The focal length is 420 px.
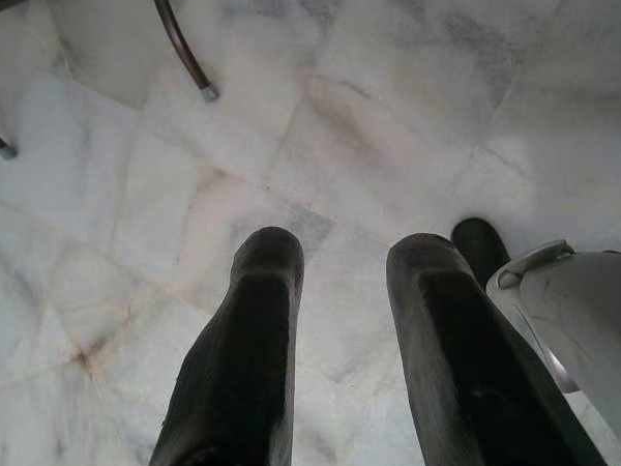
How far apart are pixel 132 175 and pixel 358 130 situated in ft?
1.35

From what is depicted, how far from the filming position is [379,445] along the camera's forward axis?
0.66m

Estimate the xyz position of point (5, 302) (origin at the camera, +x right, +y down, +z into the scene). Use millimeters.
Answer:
(-635, 145, 872)

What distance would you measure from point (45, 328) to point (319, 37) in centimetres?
76.7

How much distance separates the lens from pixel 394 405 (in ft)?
2.14

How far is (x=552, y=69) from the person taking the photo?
56.6 cm

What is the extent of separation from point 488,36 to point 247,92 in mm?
370

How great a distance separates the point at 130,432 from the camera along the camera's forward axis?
31.61 inches

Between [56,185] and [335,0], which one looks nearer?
[335,0]

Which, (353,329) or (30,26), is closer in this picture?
(353,329)

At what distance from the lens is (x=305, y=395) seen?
696 millimetres

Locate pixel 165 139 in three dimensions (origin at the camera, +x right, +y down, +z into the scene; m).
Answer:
(-0.254, -0.163, 0.729)

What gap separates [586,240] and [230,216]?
20.82 inches

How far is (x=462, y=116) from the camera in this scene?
0.59 metres

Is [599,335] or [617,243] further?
[617,243]

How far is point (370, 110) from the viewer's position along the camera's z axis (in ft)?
2.08

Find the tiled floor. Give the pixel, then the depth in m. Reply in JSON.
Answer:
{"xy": [395, 117], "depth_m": 0.622}

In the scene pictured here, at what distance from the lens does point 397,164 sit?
620mm
